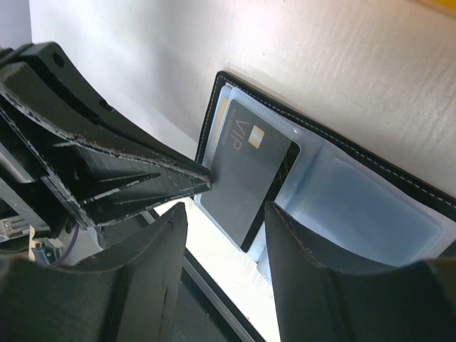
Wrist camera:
Suppose you drive the end effector forward by 5.6 centimetres. Would you still come up short of the dark grey card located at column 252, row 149? Answer yes or no.

no

I'm aiming for the card holder located at column 357, row 199: left or right from here?

right

Which way is the dark grey card from the fingertips, left or right, and how far (cm)?

right 1.5 centimetres

What's the distance from my viewpoint to the card holder located at column 357, row 199 (cm)?

about 13.0 centimetres

